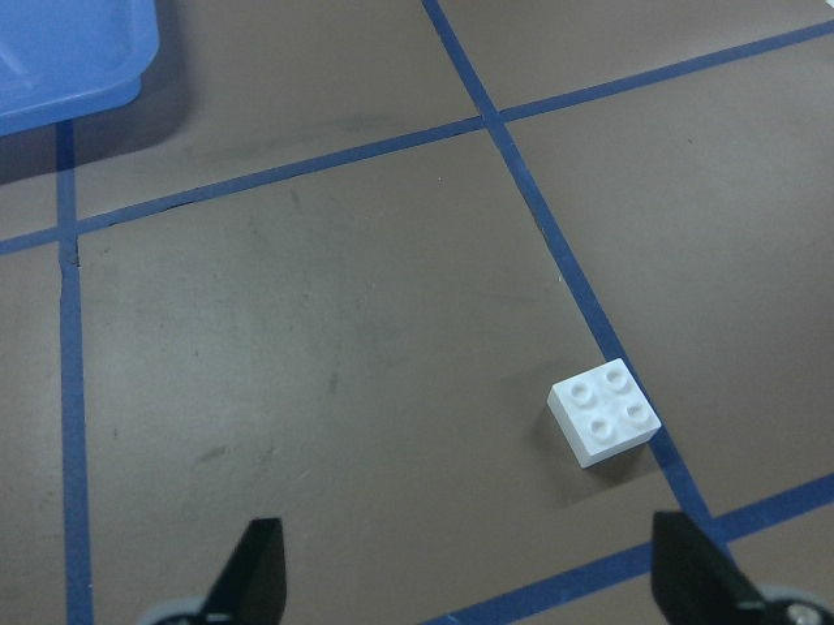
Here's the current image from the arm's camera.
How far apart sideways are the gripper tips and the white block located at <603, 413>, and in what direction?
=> right: 6.1 centimeters
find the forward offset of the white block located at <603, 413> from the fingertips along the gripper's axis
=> 8.1 centimeters
